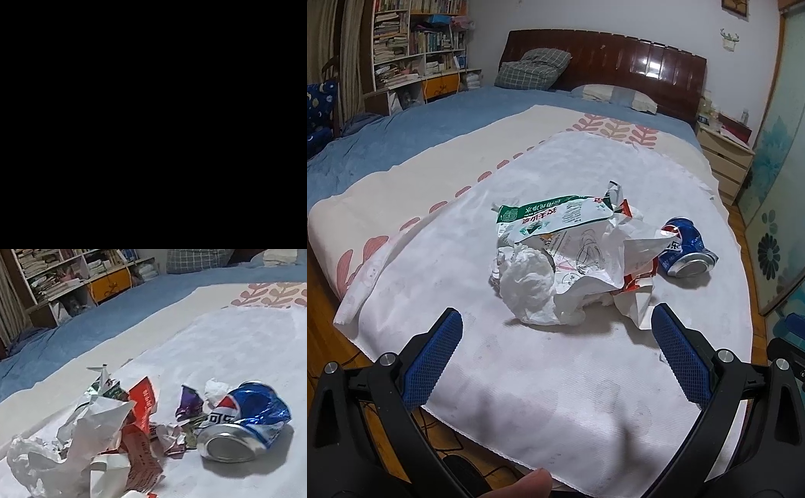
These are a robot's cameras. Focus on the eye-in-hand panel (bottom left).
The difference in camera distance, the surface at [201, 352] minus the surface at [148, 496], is 0.358m.
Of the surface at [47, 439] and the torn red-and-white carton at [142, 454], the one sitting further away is the surface at [47, 439].
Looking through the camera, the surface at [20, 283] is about 2.131m away.
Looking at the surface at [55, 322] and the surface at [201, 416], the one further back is the surface at [55, 322].
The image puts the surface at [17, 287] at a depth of 2.182m.
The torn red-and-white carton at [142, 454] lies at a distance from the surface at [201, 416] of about 0.136m.
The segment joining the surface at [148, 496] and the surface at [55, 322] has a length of 2.071m.
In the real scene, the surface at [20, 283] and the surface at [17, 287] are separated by 0.072m, point to point.
